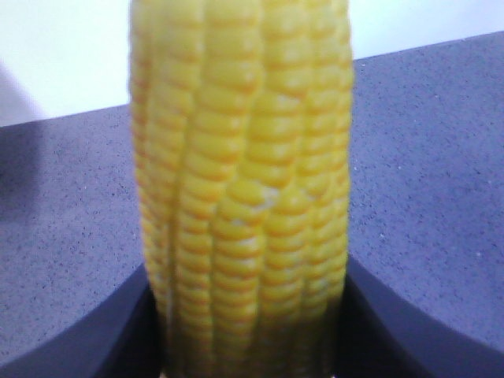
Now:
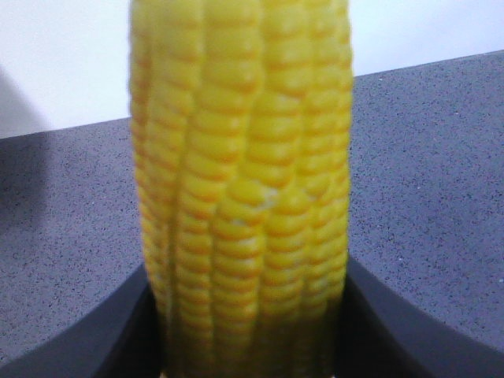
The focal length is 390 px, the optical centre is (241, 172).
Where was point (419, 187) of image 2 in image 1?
[400, 166]
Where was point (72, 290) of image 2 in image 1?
[65, 271]
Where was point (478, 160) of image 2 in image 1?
[456, 140]
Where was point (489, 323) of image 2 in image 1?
[467, 293]
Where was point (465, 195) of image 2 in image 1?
[444, 174]
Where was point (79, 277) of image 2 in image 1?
[72, 259]
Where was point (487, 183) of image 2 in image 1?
[465, 161]
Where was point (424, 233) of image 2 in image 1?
[405, 210]
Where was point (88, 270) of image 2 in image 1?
[80, 252]
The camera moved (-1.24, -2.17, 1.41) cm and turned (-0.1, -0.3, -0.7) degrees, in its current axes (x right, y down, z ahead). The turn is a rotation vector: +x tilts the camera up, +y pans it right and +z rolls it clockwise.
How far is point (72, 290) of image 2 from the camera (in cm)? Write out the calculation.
In image 1: (65, 271)
Lens distortion: small
Without the rotation = (65, 271) rotated by (0.1, 0.3, 0.7) degrees = (66, 268)
Parallax in y = 268 - 290 = -22 px
Pixels from centre = 268 - 172 = 96 px
Depth = (focal length * move down - pixels from centre * move ahead) / parallax = (390 * (-2.17) - 96 * 1.41) / (-22) = (-846.3 - 135.36) / (-22) = -981.66 / (-22) = 44.6 cm
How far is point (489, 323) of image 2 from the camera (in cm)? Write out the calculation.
In image 1: (467, 293)
Lens distortion: small
Without the rotation = (467, 293) rotated by (0.1, 0.3, 0.7) degrees = (468, 295)
Parallax in y = 295 - 323 = -28 px
Pixels from centre = 295 - 172 = 123 px
Depth = (focal length * move down - pixels from centre * move ahead) / parallax = (390 * (-2.17) - 123 * 1.41) / (-28) = (-846.3 - 173.43) / (-28) = -1019.73 / (-28) = 36.4 cm
